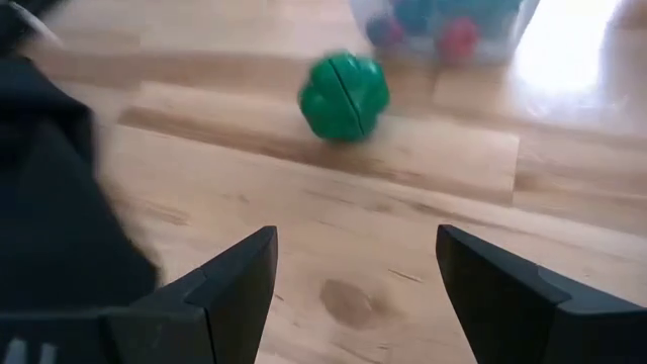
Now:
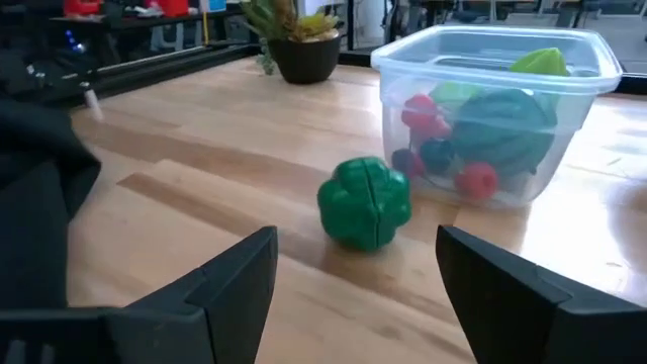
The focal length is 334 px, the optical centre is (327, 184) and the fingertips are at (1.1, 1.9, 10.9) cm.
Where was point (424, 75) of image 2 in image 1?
out of view
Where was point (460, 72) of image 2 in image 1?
out of view
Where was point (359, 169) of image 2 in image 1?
[329, 72]
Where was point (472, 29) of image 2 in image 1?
out of view
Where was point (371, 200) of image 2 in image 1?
[348, 101]
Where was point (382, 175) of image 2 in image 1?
[353, 70]
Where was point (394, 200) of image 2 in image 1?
[370, 92]
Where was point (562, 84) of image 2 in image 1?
out of view
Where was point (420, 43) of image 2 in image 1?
out of view
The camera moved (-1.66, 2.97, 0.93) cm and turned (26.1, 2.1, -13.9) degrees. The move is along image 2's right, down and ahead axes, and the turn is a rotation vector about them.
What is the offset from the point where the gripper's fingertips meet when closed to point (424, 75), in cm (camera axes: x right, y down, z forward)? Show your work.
Match in image 1: out of view, so can't triangulate
Depth ≈ 17.0 cm
Right of the camera = (x - centre x) × depth / focal length = (424 - 327) × 17.0 / 334 = 4.9 cm
Down from the camera = (y - centre y) × depth / focal length = (75 - 184) × 17.0 / 334 = -5.5 cm
Offset = (right, down, depth) - fingertips = (4.9, -5.5, 17.0) - (1.1, 1.9, 10.9) = (3.8, -7.4, 6.1) cm
Between the fingers? no
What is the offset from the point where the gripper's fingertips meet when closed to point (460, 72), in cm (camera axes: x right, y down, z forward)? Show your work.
Match in image 1: out of view, so can't triangulate
Depth ≈ 16.1 cm
Right of the camera = (x - centre x) × depth / focal length = (460 - 327) × 16.1 / 334 = 6.4 cm
Down from the camera = (y - centre y) × depth / focal length = (72 - 184) × 16.1 / 334 = -5.4 cm
Offset = (right, down, depth) - fingertips = (6.4, -5.4, 16.1) - (1.1, 1.9, 10.9) = (5.3, -7.3, 5.2) cm
Between the fingers? no
